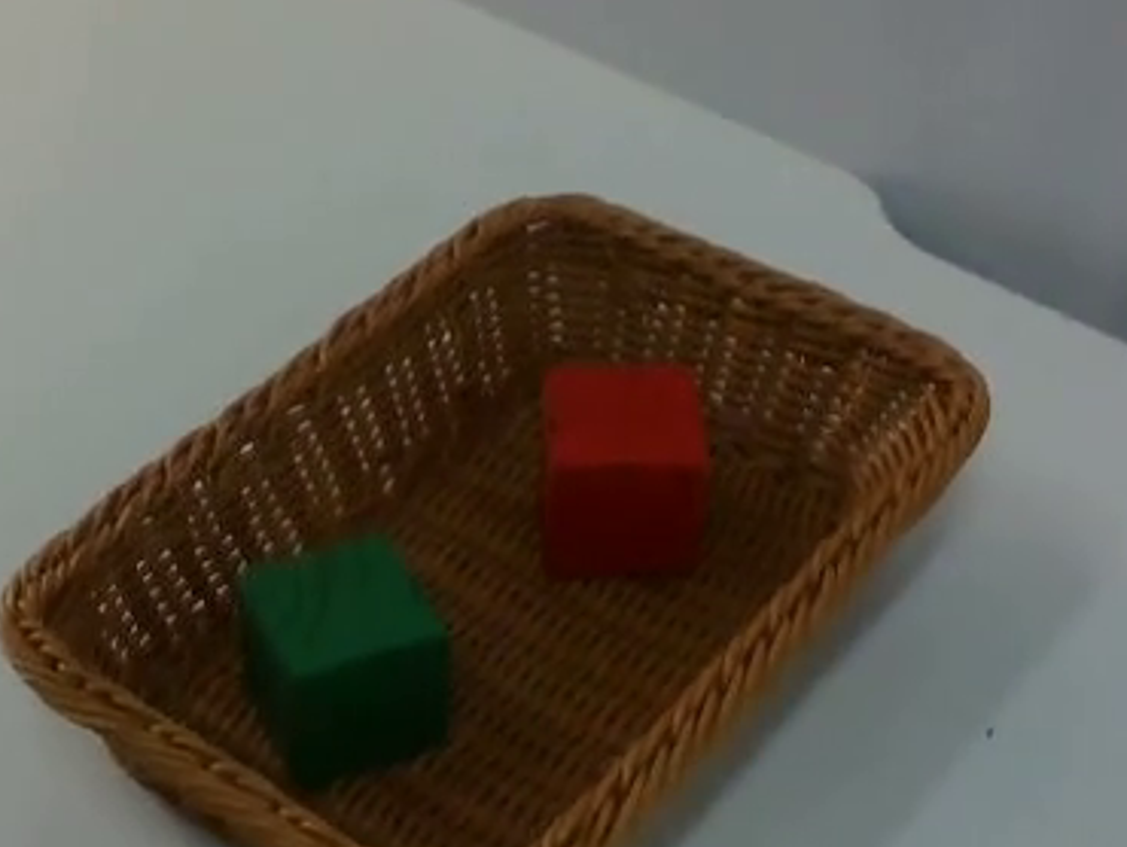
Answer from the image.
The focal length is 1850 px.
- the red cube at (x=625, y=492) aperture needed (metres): 0.050
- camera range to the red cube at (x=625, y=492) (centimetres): 58.5
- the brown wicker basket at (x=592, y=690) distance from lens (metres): 0.583
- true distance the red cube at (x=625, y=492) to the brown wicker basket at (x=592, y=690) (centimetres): 6.3
